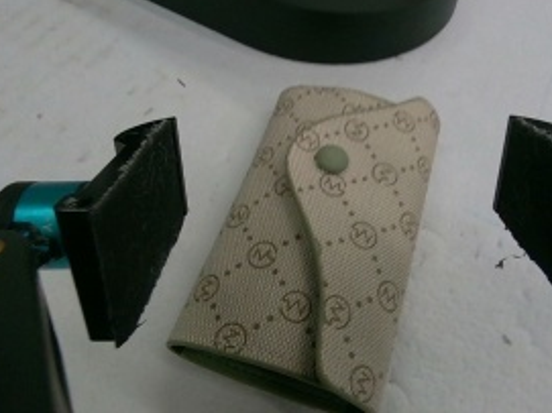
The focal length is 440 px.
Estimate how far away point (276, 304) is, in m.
0.118
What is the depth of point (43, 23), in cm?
21.4
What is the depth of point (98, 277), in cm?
7.3
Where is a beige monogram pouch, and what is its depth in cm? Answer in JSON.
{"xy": [288, 320], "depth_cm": 11.6}
